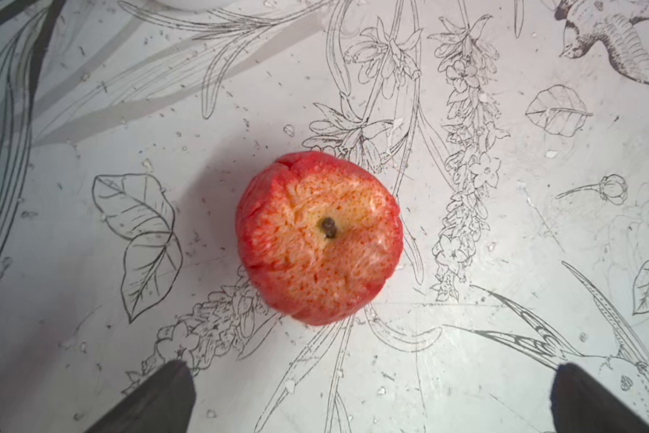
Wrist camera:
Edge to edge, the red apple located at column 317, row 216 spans 5.8 centimeters.
